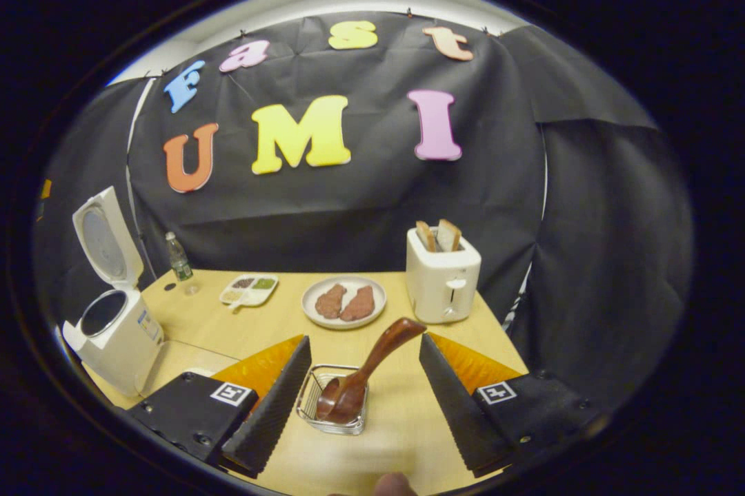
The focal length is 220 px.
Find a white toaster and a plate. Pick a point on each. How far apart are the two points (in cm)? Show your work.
White toaster: at (441, 282), depth ≈ 37.8 cm
Plate: at (310, 299), depth ≈ 52.5 cm
Offset in the image plane ≈ 27.8 cm
Depth offset = 52.5 - 37.8 = 14.7 cm
Total distance = sqrt(offset in the image plane^2 + depth offset^2) = sqrt(27.8^2 + 14.7^2) = 31.4 cm
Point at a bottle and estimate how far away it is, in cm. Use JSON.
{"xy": [178, 259], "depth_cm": 50.2}
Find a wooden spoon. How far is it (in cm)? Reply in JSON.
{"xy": [365, 371], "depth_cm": 20.4}
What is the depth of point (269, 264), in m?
0.80
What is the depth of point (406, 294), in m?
0.54
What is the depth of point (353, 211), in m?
0.73
